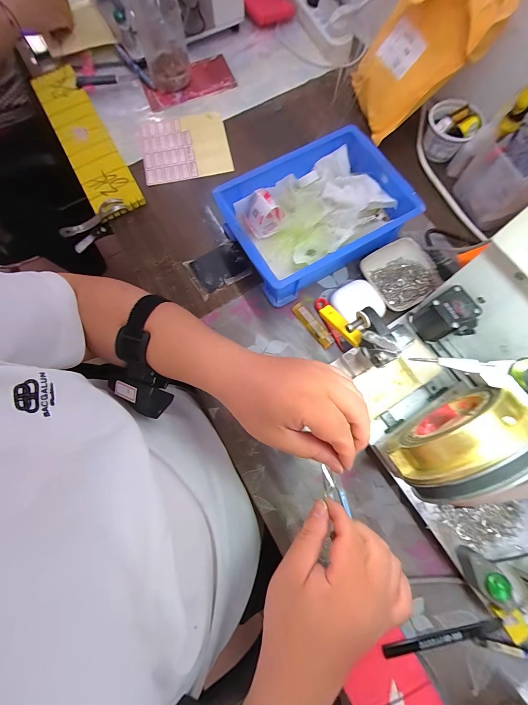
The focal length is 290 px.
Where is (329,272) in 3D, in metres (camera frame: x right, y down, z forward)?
(0.100, -0.121, 0.441)

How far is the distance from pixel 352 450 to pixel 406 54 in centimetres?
59.4

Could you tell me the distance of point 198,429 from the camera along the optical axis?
0.360 metres

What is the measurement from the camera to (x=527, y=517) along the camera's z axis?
1.110 feet

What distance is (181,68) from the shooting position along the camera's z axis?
54.0cm

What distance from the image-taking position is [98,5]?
2.128 feet

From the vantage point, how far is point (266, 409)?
0.215 meters

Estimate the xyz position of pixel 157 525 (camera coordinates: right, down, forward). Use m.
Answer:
(-0.093, 0.151, 0.254)

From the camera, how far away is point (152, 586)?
23.0 centimetres

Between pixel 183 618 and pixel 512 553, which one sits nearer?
pixel 183 618

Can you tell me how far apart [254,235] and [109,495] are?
1.226 ft

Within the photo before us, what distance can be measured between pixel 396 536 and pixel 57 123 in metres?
0.897

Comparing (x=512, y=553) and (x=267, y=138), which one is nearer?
(x=512, y=553)

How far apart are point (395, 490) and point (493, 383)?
0.208 m

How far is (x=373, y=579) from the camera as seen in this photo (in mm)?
210

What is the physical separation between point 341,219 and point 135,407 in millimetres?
367

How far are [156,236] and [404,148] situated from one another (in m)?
0.449

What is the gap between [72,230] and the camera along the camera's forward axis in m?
0.474

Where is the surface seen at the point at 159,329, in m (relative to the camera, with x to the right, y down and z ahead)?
(-0.101, -0.023, 0.281)

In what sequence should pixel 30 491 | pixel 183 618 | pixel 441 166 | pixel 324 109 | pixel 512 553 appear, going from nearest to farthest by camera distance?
pixel 30 491 → pixel 183 618 → pixel 512 553 → pixel 441 166 → pixel 324 109

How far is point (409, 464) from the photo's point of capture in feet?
0.803

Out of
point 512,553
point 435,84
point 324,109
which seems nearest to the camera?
point 512,553

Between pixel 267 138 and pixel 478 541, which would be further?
pixel 267 138
